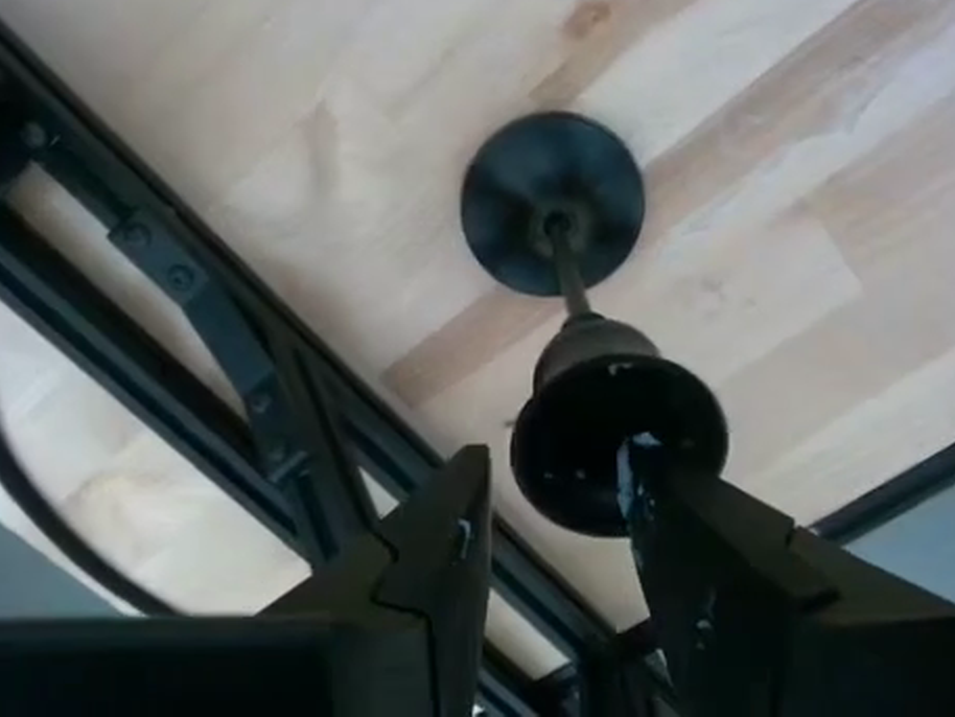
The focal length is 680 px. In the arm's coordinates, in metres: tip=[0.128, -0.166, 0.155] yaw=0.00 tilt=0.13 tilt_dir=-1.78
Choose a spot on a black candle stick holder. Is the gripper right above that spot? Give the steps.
Black candle stick holder: pixel (550, 195)
Going straight down, the gripper lands at: (550, 461)
Offset right in the image ~ 0.009 m
Offset up in the image ~ 0.003 m
Image right, in the arm's axes = (cos(yaw), sin(yaw)) = (cos(0.00), sin(0.00)) = (1.000, 0.000)
Image up, in the arm's axes = (-sin(yaw), cos(yaw)) = (0.000, 1.000)
Move = offset right * image right + offset up * image up = 0.009 * (1.000, 0.000) + 0.003 * (0.000, 1.000) = (0.009, 0.003) m
New position = tip + move = (0.128, -0.166) + (0.009, 0.003) = (0.137, -0.163) m
Distance to move = sqrt(0.009**2 + 0.003**2) = 0.009 m
Lined up (within 0.02 m)? 0.009 < 0.02, so yes
